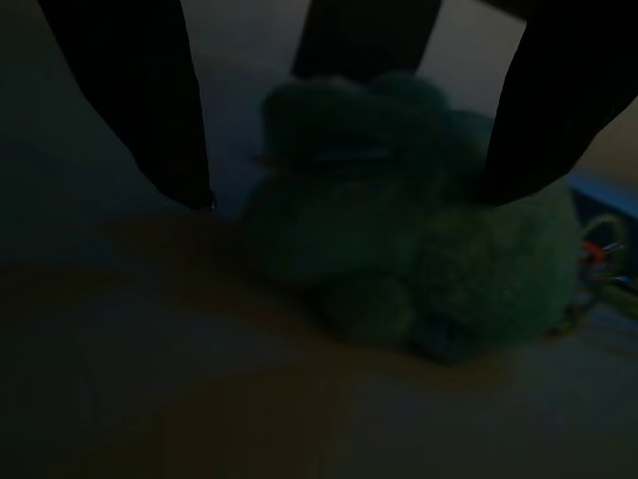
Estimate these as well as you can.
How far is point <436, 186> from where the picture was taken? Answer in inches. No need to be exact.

5

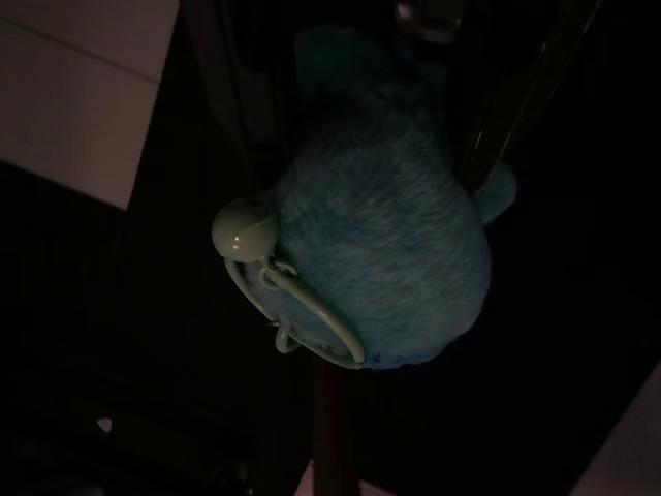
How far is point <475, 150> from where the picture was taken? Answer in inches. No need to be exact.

3

